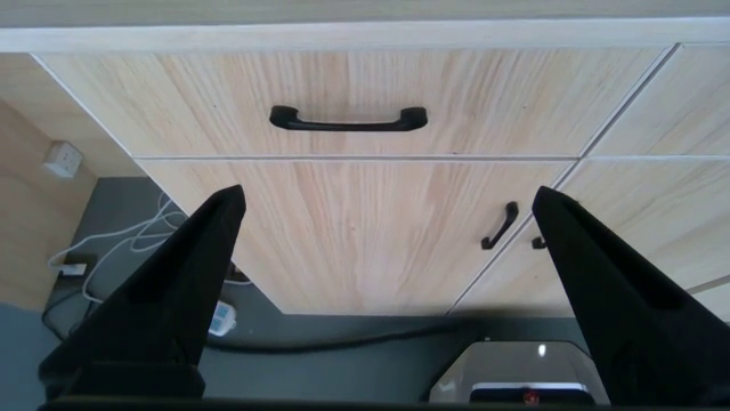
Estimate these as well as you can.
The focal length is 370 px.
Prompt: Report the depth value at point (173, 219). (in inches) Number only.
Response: 44.9

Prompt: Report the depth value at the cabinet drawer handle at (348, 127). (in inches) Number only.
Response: 12.0

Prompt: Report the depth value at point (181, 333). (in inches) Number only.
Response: 3.4

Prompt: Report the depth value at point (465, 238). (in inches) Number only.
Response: 21.3

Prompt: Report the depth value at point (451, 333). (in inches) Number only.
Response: 39.7

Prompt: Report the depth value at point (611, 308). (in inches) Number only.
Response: 3.7

